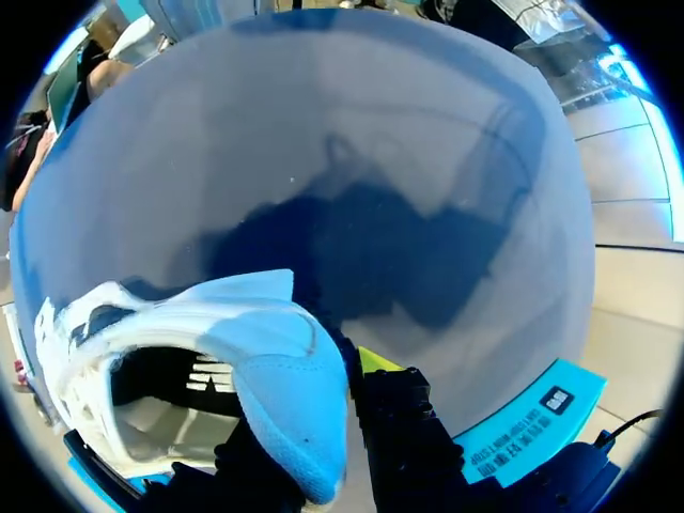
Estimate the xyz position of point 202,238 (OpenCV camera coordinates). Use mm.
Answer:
(-116, -19, 165)

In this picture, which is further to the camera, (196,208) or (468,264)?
(468,264)

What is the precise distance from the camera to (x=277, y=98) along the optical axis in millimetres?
166

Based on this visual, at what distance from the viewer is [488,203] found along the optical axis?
0.665 feet

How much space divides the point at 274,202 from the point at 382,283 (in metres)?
0.112

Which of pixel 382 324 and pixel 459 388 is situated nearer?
pixel 382 324

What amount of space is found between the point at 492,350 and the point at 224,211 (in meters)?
0.322

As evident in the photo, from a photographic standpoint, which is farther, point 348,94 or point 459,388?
point 459,388

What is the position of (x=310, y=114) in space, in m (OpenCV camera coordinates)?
(-0.027, -0.132, 0.172)

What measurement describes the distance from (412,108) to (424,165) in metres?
0.066

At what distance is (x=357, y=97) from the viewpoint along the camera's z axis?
0.177 metres

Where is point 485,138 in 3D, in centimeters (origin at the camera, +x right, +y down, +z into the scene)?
(17.5, -14.8, 20.0)

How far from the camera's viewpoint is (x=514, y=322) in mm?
219

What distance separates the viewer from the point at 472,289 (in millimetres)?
204

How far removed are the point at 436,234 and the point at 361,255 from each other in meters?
0.074

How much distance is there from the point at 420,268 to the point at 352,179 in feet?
0.323

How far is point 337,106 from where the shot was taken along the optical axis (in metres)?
0.175

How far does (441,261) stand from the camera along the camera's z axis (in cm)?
19.6

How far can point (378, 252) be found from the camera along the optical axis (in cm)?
18.7

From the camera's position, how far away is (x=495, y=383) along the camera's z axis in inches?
8.77
